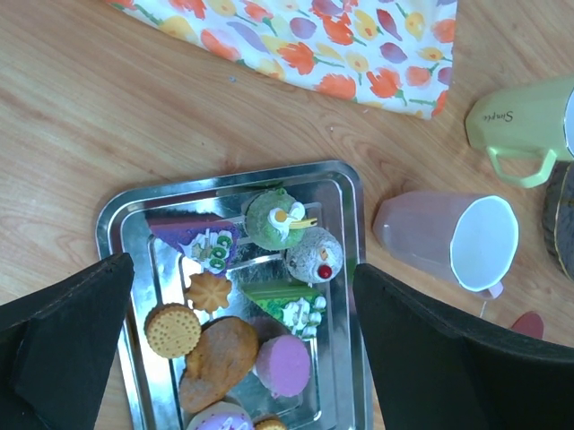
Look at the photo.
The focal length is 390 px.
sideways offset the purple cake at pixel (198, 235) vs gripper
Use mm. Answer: left by 37
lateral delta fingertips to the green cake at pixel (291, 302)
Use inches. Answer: right by 1.7
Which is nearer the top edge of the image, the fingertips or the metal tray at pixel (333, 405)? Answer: the fingertips
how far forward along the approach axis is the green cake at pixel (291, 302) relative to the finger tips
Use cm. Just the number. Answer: 8.9
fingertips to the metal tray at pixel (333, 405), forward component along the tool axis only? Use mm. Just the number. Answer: 39
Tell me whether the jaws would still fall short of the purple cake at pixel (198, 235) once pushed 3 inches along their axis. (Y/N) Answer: Y
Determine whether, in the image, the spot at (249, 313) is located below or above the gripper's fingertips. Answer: below
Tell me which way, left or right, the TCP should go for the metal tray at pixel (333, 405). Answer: right
